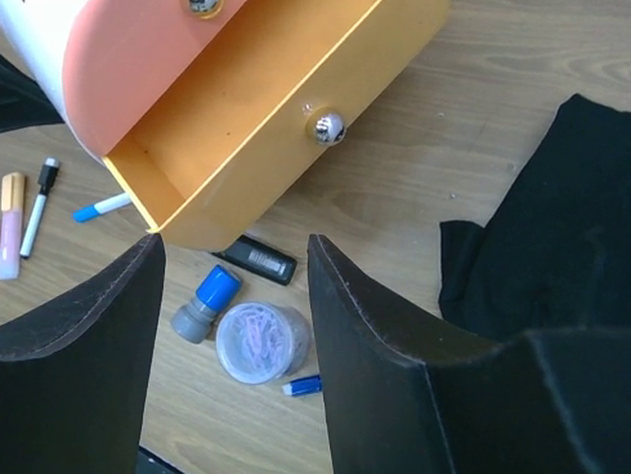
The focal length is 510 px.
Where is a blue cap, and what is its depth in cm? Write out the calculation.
Location: (218, 289)
Opposite edges: (206, 304), (230, 274)
Apparent size = sqrt((230 - 206)^2 + (304 - 274)^2) = 38 px
Actual size ≈ 3.2 cm
Depth = focal length * actual size / apparent size = 510 * 3.2 / 38 = 42.9 cm
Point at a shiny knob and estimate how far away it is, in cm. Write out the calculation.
Location: (326, 125)
Opposite edges: (327, 112), (327, 146)
Apparent size = 146 - 112 = 34 px
Actual size ≈ 2.0 cm
Depth = focal length * actual size / apparent size = 510 * 2.0 / 34 = 30.0 cm
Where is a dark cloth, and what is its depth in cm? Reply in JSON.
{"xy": [567, 254], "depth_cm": 32.9}
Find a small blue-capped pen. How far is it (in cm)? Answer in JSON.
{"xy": [307, 385], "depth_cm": 38.5}
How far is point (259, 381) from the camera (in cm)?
35.7
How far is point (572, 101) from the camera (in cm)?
33.7
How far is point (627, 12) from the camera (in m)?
0.371
